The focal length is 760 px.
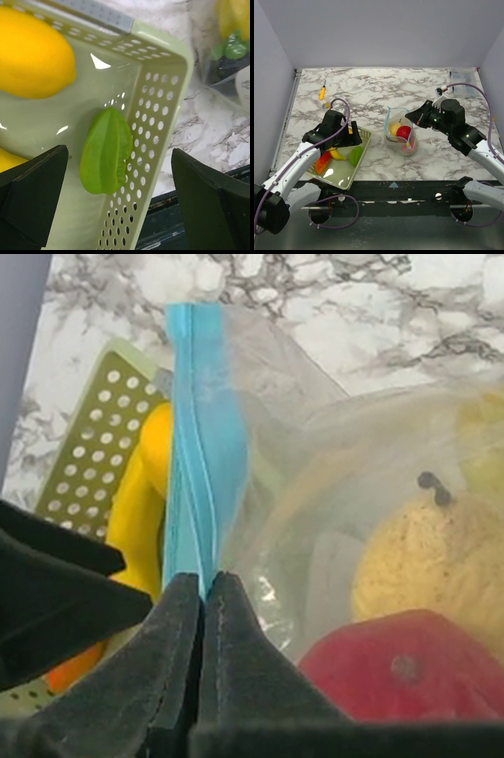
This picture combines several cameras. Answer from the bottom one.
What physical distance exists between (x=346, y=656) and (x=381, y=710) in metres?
0.018

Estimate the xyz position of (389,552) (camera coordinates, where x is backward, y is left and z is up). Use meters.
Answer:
(-0.244, -0.044, -0.015)

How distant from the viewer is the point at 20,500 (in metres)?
0.716

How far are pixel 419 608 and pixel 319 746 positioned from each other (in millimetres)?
203

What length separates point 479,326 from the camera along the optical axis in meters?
0.400

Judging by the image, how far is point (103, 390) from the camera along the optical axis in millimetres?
510

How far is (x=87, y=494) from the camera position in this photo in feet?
1.809

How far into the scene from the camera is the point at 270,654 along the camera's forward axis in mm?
104

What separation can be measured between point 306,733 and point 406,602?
20.5 centimetres

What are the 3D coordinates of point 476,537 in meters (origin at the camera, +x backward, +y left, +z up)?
(-0.230, -0.068, -0.009)

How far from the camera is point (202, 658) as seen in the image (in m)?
0.105

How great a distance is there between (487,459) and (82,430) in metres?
0.310

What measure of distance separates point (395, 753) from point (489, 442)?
0.920 feet

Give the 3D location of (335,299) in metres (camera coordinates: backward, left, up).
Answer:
(-0.473, -0.052, 0.129)

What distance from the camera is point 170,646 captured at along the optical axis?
0.107 meters

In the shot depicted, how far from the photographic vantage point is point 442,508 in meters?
0.237

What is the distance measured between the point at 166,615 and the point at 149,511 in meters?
0.421

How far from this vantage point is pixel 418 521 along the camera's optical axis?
23.8cm
